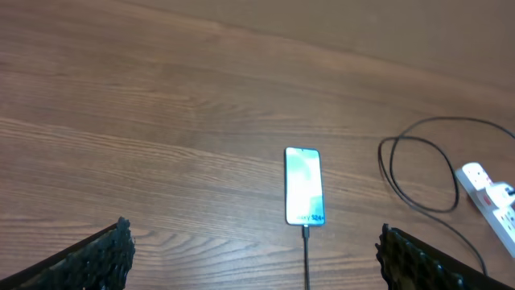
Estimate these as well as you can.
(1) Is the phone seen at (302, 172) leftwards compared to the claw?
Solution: No.
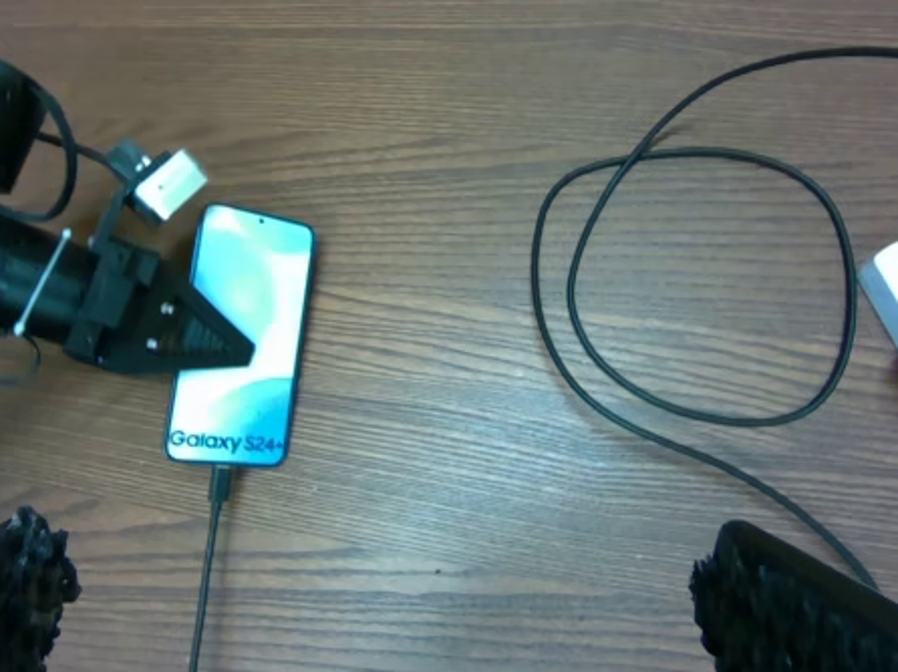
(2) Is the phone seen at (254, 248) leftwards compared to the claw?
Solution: Yes.
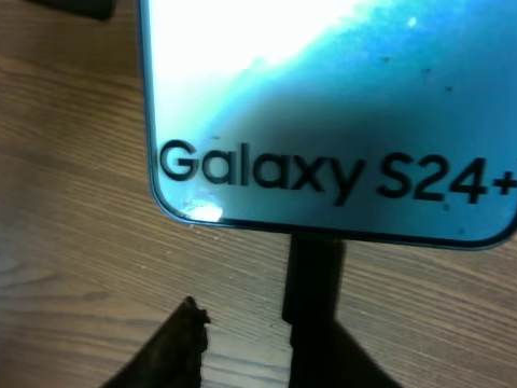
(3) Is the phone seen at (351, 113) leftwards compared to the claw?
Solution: No.
